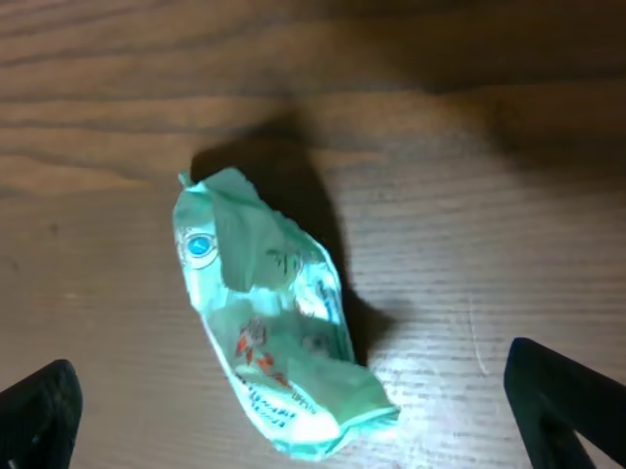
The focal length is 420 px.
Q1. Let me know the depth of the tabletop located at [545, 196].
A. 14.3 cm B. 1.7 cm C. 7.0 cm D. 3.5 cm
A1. A. 14.3 cm

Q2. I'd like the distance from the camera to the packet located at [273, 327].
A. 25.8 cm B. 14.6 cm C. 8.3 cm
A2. B. 14.6 cm

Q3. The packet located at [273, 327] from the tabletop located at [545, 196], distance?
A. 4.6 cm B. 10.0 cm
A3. B. 10.0 cm

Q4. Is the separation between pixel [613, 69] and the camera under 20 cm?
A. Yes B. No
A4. A. Yes

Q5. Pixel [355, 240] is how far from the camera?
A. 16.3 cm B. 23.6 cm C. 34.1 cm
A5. A. 16.3 cm

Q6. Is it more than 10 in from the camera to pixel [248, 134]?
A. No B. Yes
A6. A. No

